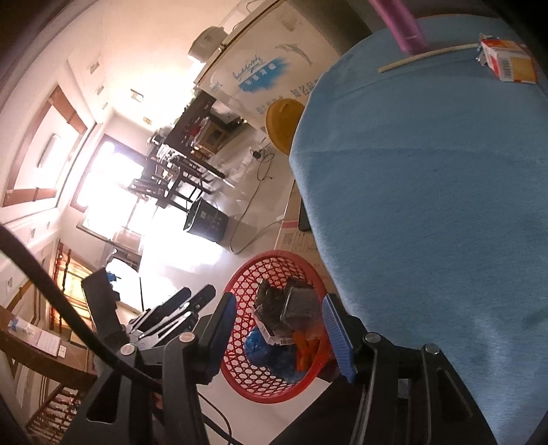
How far apart are pixel <398, 241> and pixel <144, 283> in real space, point to point? Round it. Tell me briefly. -> Measured point to point, pixel <398, 241> and pixel <144, 283> are 408 centimetres apart.
Checking: how far is pixel <144, 283> from my camera right now? Round it. Tell me briefly. -> From where the picture was taken, pixel <144, 283> is about 326 centimetres away.
Give me the range from the camera to pixel <166, 94>. Round it. Tell me briefly. -> The distance from the camera to pixel <166, 94> is 237 centimetres.
Relative to the camera, is pixel <429, 338> farther off than pixel <313, 356>? Return a boolean. -> false
Need depth of pixel <133, 122> from the camera. Round it. Tell me briefly. -> Pixel <133, 122> has a depth from the camera of 374 centimetres.
In this image, which is closer: pixel <398, 241> or pixel <382, 97>? Tell me briefly. -> Comparing pixel <398, 241> with pixel <382, 97>, the nearer to the camera is pixel <398, 241>.
